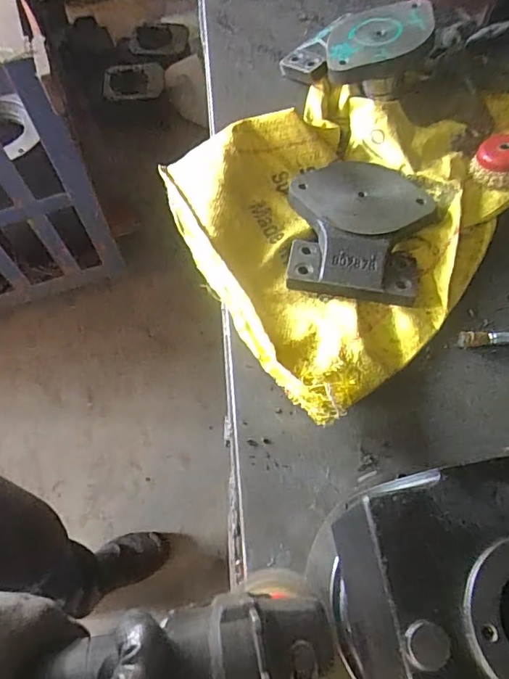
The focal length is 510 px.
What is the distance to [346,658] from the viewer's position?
41.7 centimetres

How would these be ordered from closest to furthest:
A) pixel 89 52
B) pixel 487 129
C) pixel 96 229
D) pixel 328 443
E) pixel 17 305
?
pixel 328 443, pixel 487 129, pixel 96 229, pixel 17 305, pixel 89 52

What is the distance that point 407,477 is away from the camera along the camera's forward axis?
0.320 meters

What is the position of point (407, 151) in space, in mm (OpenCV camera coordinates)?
(191, -234, 632)

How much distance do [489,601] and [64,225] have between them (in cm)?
102.4

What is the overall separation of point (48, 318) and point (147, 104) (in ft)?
2.287

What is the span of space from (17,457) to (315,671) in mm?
1056

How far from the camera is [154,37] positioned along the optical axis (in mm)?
1579

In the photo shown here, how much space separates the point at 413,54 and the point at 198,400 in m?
0.856

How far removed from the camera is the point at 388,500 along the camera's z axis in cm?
30.6

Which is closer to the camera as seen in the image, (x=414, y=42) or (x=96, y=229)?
(x=414, y=42)

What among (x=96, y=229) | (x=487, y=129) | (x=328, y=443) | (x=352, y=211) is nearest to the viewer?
(x=328, y=443)

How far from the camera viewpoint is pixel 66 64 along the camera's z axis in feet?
4.964

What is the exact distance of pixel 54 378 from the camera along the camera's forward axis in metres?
1.276

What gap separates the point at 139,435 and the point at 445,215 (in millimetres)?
884

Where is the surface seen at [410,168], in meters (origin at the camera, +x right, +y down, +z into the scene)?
(0.192, -0.210, 0.622)

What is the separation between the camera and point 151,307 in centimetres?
129.9

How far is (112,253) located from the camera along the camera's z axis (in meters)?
1.151

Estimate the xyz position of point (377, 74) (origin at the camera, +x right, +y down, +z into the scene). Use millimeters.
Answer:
(151, -325, 621)

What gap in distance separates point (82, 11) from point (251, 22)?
1183 mm

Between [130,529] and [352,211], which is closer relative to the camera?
[352,211]

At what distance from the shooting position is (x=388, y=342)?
0.541 metres

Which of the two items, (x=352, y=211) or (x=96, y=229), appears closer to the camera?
(x=352, y=211)
